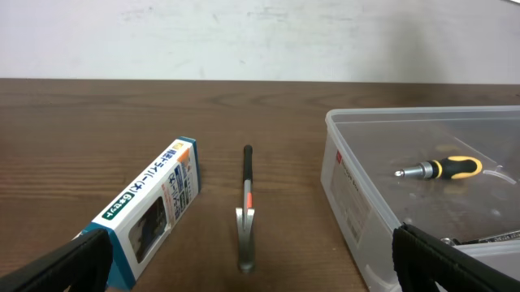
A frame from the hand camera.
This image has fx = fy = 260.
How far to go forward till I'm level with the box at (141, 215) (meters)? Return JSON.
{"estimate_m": 0.100}

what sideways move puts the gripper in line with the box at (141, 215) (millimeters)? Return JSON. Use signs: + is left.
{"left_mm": 99}

